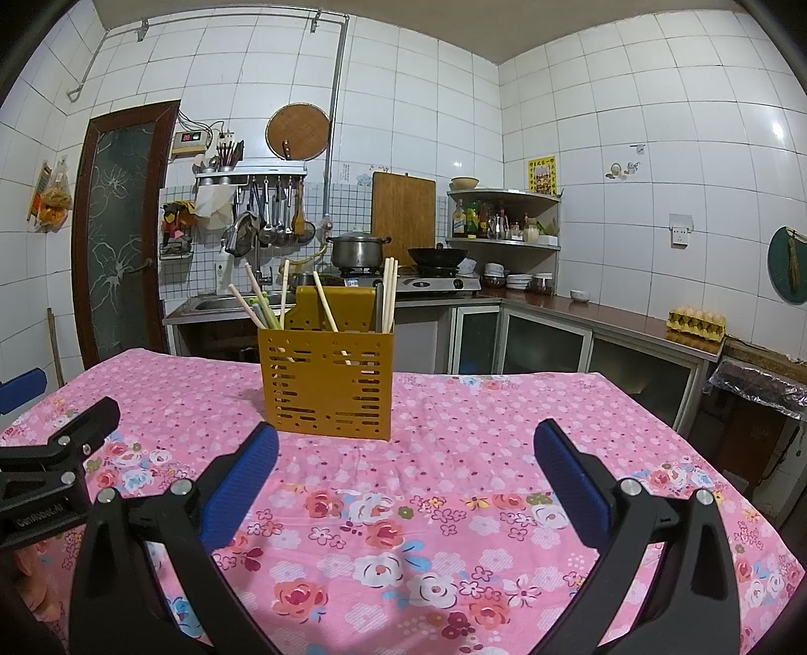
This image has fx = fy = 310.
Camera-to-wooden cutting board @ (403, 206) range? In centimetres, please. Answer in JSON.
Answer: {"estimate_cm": 177.3}
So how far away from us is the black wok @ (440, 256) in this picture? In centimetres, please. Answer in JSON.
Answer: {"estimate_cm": 152.8}
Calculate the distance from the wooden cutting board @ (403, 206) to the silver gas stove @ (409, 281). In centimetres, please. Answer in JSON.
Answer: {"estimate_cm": 67.8}
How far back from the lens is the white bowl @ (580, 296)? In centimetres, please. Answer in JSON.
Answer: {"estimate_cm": 159.3}
